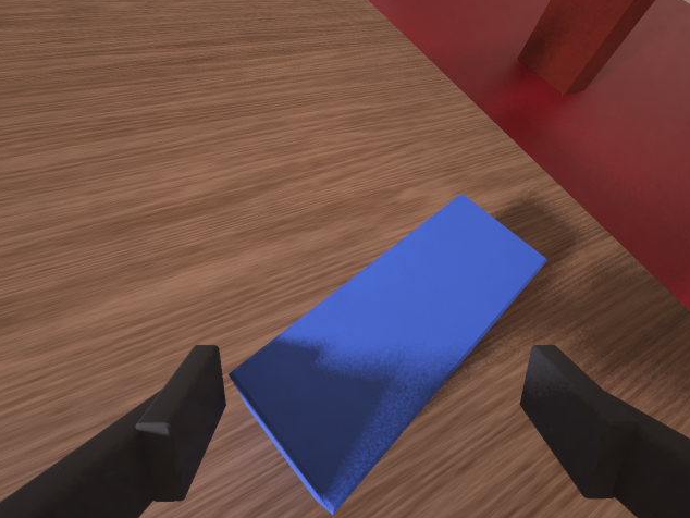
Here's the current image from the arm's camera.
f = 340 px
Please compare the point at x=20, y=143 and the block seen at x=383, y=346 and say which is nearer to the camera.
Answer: the block seen at x=383, y=346
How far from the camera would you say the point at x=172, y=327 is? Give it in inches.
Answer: 6.3 inches
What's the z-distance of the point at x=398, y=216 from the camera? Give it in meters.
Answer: 0.218 meters
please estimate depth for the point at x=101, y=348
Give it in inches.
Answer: 5.9 inches
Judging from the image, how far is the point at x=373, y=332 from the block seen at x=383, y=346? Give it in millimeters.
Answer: 5 millimeters
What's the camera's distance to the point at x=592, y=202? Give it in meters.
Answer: 1.337 meters
